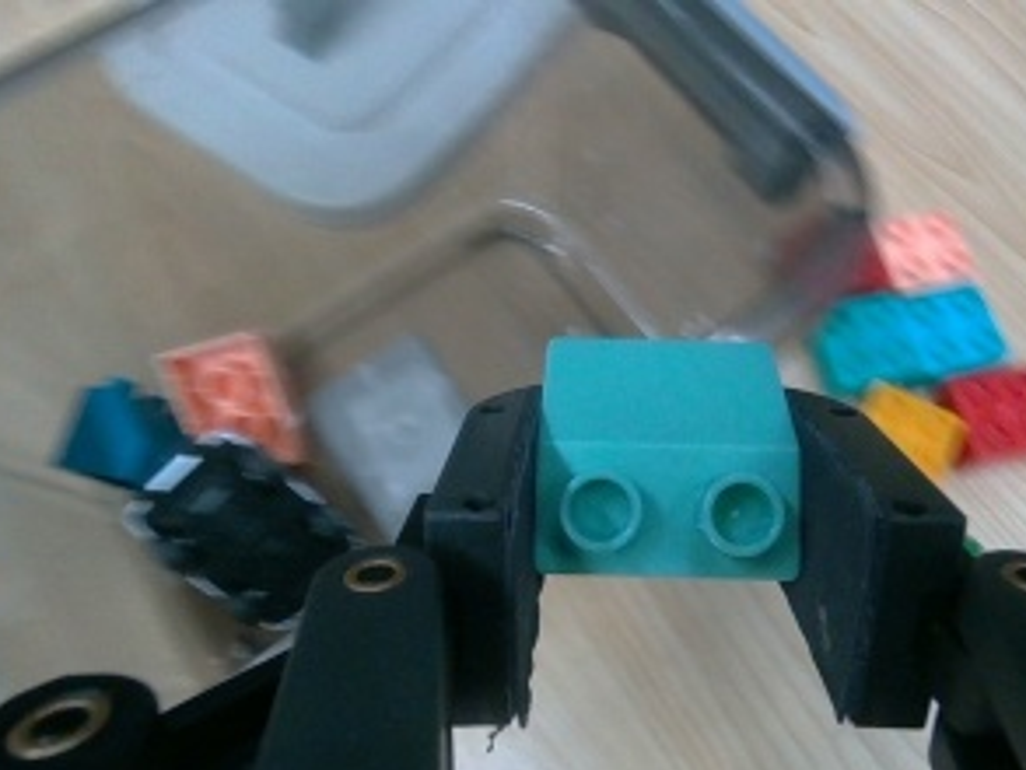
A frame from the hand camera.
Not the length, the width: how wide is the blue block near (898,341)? About 0.034 meters.
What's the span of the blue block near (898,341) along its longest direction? About 0.066 meters.
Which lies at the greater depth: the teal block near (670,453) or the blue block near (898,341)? The blue block.
